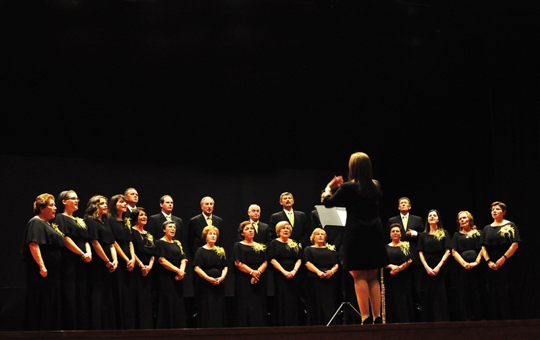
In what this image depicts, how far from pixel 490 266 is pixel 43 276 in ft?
14.7

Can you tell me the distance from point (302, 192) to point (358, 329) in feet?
18.7

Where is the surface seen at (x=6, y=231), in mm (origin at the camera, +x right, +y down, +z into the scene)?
(-3023, 704, 8086)

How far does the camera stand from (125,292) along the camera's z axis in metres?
6.51

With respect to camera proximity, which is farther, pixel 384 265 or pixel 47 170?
pixel 47 170

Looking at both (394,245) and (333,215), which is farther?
(394,245)

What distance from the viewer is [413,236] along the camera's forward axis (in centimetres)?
788

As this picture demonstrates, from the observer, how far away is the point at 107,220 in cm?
643

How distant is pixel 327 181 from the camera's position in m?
9.73

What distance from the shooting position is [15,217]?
816 cm

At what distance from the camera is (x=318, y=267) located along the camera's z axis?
730 cm

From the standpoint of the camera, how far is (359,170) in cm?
464

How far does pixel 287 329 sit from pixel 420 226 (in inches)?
181

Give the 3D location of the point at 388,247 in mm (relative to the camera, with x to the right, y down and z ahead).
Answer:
(1271, 833, 7566)

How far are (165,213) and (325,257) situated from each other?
5.77 ft

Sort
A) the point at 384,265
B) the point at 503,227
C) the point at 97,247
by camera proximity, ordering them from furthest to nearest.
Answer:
the point at 503,227 > the point at 97,247 > the point at 384,265

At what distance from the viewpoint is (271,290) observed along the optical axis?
7.89m

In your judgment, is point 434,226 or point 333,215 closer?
point 333,215

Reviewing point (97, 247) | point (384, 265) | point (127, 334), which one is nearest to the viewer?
point (127, 334)

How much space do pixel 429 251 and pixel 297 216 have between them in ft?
4.95

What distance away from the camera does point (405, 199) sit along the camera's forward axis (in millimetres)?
7980

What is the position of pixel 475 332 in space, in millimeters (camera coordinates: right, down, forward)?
(1184, 937, 4062)

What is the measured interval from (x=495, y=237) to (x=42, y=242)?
14.7 ft
